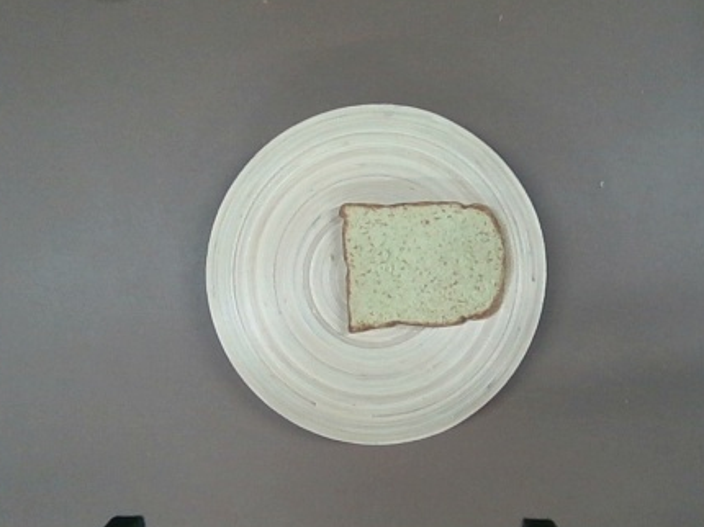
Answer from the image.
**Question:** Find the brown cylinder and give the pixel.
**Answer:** I can't spot any brown cylinder.

**Question:** Is the spot at pixel (x=27, y=436) at less than 0.33m from the camera?
**Answer:** No

**Question:** Point to a plate, then give the depth in m.
**Answer:** (x=287, y=311), 0.592m

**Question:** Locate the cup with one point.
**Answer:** I can't tell, because I don't see any cup.

**Question:** Compute the depth of the spot at pixel (x=275, y=0) in camera coordinates.
**Answer:** Approximately 0.616m

**Question:** Give a pixel on the toast, and its distance along the optical axis in m.
**Answer:** (x=424, y=265), 0.565m

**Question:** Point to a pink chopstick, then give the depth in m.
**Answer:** There isn't a pink chopstick in this view.

